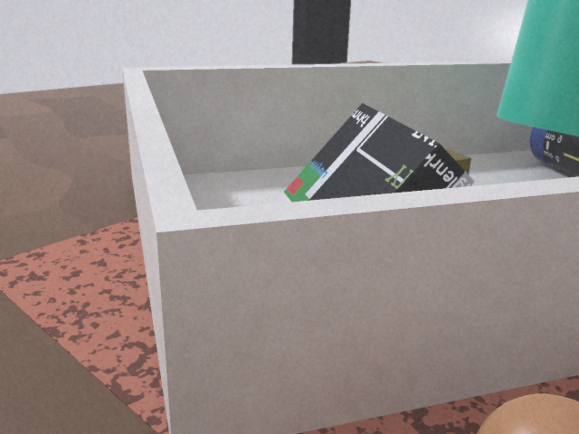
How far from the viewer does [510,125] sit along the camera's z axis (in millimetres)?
459

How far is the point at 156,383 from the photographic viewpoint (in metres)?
0.20

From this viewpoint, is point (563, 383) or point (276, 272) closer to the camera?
point (276, 272)

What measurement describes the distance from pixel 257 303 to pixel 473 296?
71mm

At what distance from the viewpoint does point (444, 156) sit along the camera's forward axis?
224 mm

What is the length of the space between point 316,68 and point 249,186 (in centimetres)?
9.6

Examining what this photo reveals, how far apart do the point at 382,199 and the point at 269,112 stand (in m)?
0.24

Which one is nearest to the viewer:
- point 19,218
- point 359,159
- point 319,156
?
point 359,159

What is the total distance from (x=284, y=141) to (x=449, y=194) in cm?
24.8

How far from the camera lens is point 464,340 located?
0.19 m

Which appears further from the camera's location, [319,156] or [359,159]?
[319,156]

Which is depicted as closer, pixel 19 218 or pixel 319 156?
pixel 319 156

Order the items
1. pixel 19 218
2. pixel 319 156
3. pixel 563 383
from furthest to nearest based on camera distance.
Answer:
pixel 19 218 → pixel 319 156 → pixel 563 383

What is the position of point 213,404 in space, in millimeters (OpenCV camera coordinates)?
(-22, 55, 166)

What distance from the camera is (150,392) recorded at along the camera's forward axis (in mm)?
195

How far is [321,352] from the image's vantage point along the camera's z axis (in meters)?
0.17

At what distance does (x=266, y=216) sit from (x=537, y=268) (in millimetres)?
94

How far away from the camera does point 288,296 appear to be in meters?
0.16

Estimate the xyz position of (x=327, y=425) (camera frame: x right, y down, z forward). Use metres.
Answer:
(0.012, 0.067, 0.182)

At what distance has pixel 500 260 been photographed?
17.7 cm

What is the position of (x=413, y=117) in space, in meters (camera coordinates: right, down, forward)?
(0.095, -0.076, 0.430)

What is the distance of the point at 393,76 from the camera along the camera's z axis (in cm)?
41.2

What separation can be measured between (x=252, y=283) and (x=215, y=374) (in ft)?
0.10
